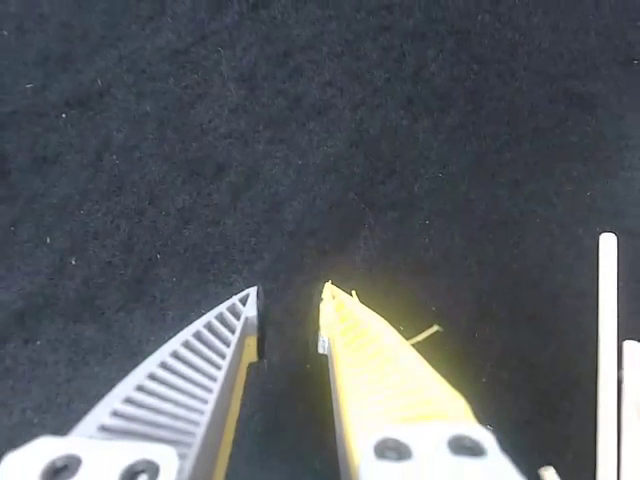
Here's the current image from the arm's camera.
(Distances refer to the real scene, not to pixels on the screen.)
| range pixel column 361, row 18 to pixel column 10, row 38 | 15.1 cm |
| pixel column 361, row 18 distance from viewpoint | 20.8 cm |
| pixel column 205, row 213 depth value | 17.7 cm |
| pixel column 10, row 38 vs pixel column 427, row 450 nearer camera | Pixel column 427, row 450 |
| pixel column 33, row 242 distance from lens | 16.8 cm |
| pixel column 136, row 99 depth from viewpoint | 18.7 cm |
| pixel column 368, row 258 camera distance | 17.9 cm |
